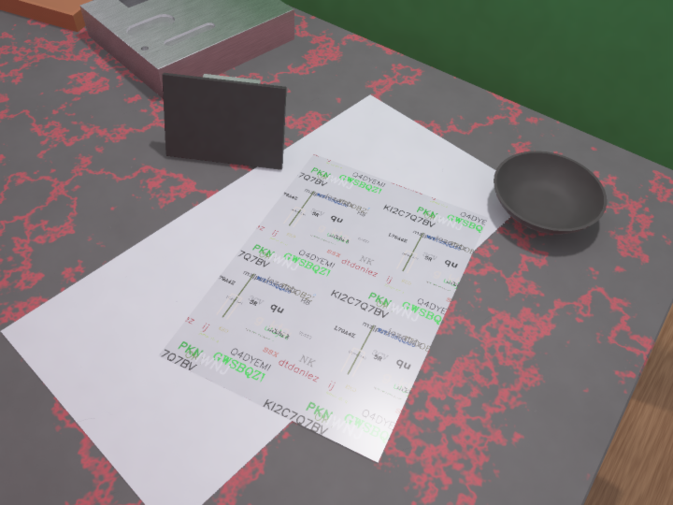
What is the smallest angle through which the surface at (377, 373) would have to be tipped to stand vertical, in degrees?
90 degrees
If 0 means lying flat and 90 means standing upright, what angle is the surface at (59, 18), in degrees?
90 degrees
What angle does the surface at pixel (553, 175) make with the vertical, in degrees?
48 degrees
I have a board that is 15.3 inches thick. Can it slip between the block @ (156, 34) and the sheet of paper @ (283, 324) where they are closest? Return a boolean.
false
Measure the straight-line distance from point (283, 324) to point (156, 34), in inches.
17.2 inches
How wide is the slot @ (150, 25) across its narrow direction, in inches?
1.2 inches
